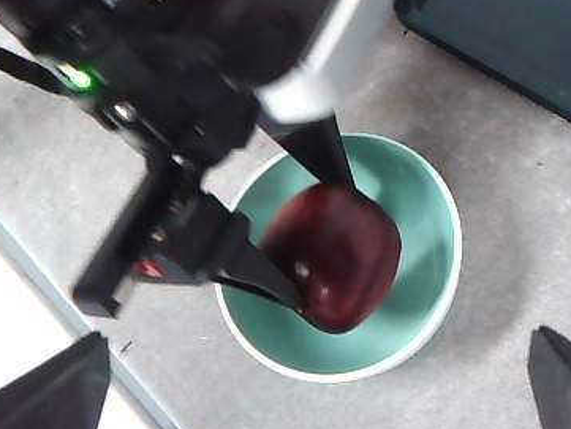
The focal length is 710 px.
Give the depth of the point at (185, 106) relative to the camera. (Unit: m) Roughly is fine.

0.22 m

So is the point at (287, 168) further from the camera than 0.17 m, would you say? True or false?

True

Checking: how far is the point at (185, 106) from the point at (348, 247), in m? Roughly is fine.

0.10 m

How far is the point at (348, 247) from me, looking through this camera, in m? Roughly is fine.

0.29 m

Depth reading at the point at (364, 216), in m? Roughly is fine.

0.30 m

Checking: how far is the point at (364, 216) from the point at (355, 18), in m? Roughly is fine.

0.12 m

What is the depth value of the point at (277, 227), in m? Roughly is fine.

0.31 m

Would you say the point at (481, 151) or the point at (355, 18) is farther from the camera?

The point at (481, 151)

